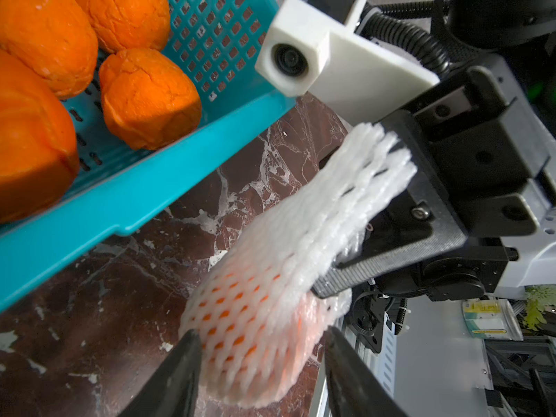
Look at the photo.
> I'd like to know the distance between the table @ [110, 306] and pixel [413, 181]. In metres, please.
0.182 metres
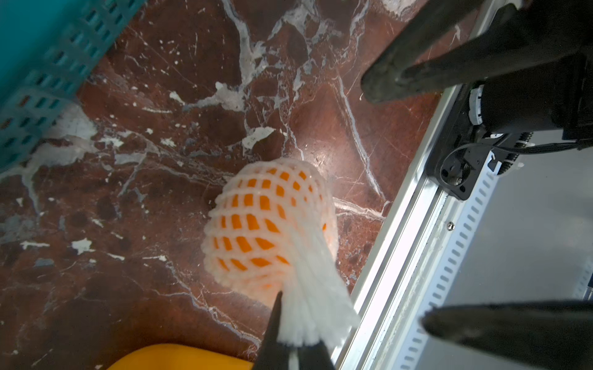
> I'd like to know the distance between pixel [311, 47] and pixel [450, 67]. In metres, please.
0.117 metres
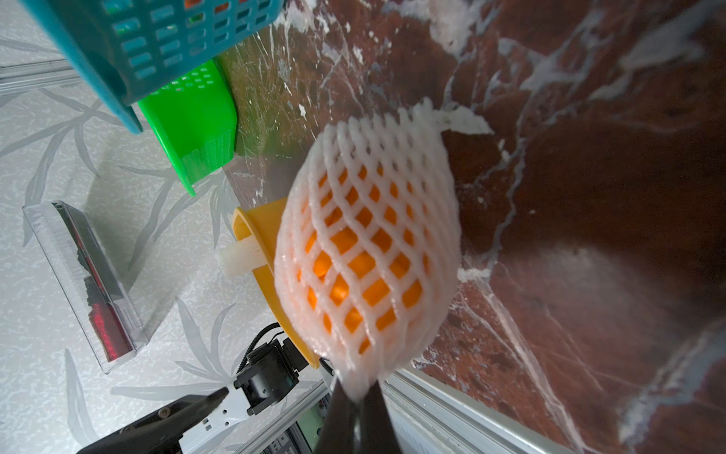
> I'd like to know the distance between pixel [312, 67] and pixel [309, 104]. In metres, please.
0.025 metres
